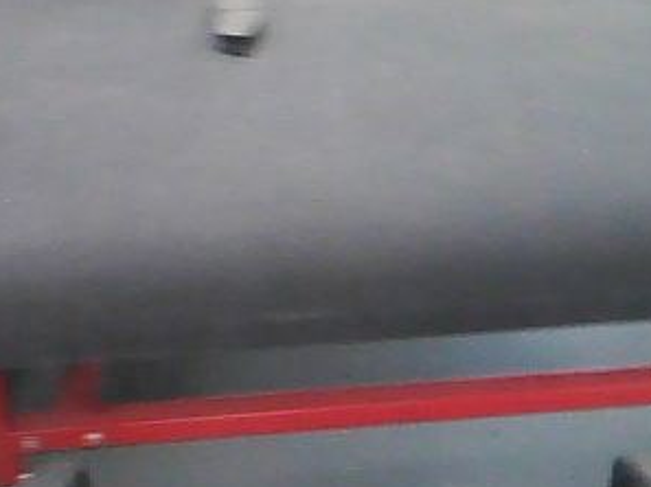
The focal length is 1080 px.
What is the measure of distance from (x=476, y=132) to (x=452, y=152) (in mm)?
29

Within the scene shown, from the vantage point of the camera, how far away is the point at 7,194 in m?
0.644

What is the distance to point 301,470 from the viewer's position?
158.9 centimetres

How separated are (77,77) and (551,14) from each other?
360 millimetres

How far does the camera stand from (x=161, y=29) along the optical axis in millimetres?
840

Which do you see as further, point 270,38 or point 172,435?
point 172,435

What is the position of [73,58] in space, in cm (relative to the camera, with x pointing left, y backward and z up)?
(18.5, -80.2, 13.6)

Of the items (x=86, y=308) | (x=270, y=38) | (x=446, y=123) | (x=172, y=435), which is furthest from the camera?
(x=172, y=435)

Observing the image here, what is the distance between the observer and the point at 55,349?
612mm

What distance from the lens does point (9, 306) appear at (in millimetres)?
606

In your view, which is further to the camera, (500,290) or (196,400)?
(196,400)

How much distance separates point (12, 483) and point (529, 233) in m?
1.115

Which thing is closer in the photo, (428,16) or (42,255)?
(42,255)

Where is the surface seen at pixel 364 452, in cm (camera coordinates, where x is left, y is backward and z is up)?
(-5.9, -161.4, -31.4)

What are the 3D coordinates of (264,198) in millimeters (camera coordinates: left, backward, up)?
(36, -635, 26)

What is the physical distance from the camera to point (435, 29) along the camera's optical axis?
0.820 meters

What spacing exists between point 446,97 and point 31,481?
63.9 centimetres

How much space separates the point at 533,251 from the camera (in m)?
0.617

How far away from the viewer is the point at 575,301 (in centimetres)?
62.8

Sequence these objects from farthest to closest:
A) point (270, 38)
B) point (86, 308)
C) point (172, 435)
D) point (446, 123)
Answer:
1. point (172, 435)
2. point (270, 38)
3. point (446, 123)
4. point (86, 308)

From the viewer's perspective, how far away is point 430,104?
0.716m

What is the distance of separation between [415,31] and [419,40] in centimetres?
1.6

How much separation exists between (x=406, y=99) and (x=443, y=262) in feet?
0.504
